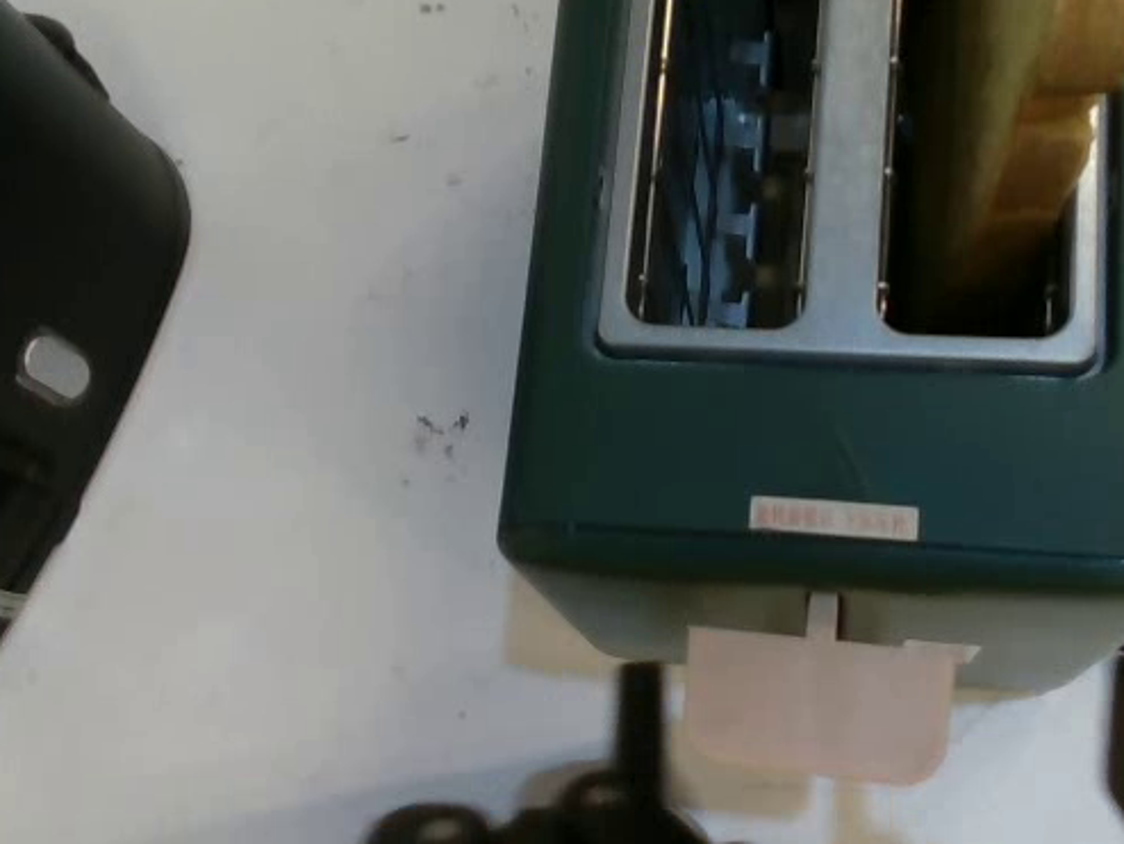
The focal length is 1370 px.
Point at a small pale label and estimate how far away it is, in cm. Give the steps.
Position in the image: (831, 519)
Endpoints: (752, 512), (917, 525)
Apparent span = √((917 - 752)² + (525 - 512)²) = 166 px
Real span ≈ 3.0 cm
Distance from the camera = focal length · real span / apparent span = 1370 · 3.0 / 166 = 24.8 cm
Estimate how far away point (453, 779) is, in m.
0.407
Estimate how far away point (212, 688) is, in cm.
42.5
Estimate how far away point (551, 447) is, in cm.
26.6
